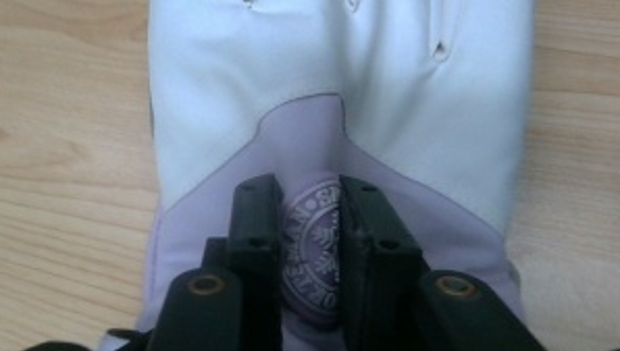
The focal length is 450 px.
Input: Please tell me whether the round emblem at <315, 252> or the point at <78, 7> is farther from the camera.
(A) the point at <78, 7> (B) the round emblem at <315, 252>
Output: (A)
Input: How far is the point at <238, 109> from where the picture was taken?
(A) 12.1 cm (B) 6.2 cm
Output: (A)
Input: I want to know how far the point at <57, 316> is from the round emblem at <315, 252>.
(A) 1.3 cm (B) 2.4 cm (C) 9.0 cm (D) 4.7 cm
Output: (C)
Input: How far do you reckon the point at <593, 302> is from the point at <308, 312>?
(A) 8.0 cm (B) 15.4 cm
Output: (A)
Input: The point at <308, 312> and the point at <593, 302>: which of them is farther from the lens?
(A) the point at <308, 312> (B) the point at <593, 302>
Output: (B)
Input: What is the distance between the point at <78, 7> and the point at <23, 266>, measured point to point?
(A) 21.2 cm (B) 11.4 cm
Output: (B)
